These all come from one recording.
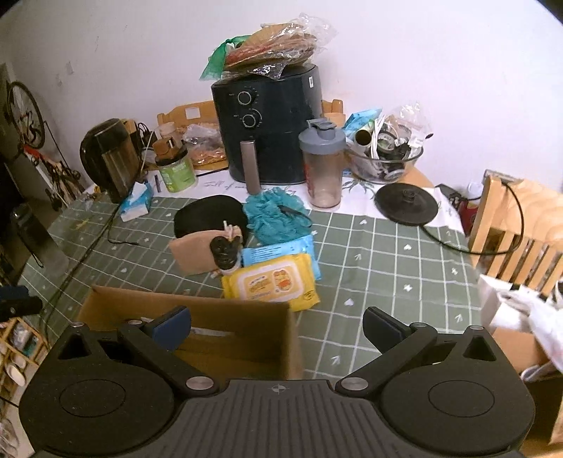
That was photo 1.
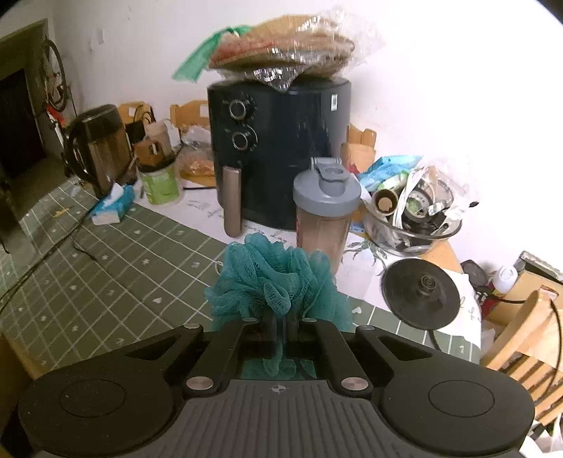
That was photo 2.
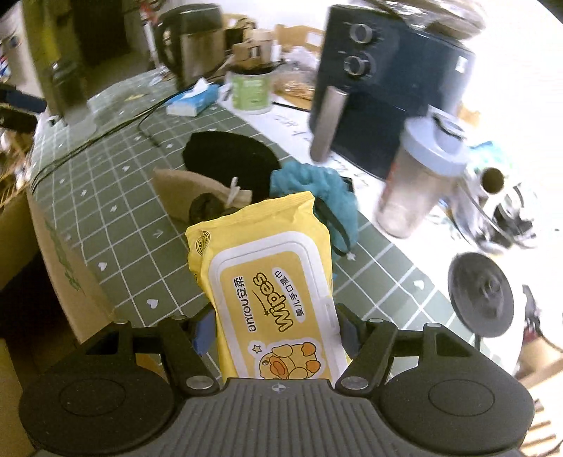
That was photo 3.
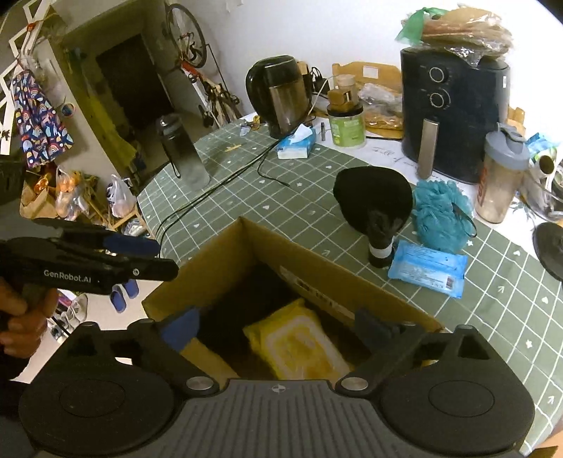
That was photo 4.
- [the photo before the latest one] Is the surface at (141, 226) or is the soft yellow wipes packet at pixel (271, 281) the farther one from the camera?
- the surface at (141, 226)
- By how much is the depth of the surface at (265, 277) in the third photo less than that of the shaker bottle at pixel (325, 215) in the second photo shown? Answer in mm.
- 181 millimetres
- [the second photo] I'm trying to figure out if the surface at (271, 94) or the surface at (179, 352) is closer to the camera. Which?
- the surface at (179, 352)
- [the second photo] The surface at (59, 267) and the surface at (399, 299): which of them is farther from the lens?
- the surface at (59, 267)
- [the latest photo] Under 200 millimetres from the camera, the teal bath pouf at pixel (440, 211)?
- nope
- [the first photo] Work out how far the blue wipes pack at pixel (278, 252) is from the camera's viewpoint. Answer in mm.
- about 428 millimetres
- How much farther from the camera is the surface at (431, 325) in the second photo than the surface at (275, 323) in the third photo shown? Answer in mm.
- 206 millimetres
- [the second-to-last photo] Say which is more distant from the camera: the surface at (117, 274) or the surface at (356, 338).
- the surface at (117, 274)
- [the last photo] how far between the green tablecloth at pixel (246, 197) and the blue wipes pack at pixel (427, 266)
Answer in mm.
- about 417 millimetres
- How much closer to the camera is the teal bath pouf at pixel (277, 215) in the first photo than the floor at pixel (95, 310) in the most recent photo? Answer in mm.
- 1097 millimetres
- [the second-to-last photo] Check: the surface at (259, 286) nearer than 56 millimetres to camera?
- nope
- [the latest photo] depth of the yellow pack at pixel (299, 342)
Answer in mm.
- about 269 millimetres
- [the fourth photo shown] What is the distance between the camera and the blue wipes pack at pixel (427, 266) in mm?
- about 352 millimetres
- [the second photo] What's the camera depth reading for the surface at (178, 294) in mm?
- about 395 millimetres
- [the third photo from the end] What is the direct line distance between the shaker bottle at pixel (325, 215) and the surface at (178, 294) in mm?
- about 260 millimetres
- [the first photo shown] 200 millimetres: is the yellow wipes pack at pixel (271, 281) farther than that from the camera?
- yep
